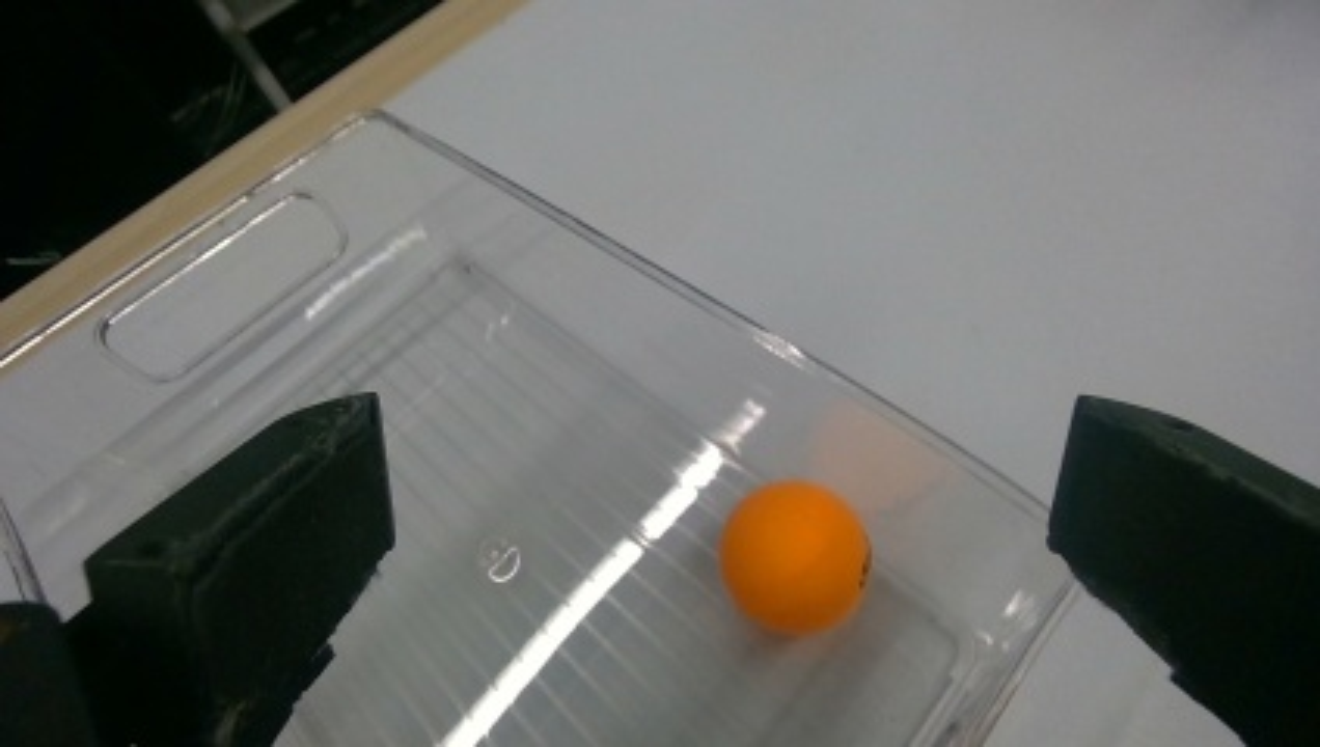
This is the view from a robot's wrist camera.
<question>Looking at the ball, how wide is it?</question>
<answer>1.5 inches</answer>
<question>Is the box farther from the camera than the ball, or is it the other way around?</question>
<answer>The box</answer>
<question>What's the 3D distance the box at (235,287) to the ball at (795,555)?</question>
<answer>11.1 inches</answer>
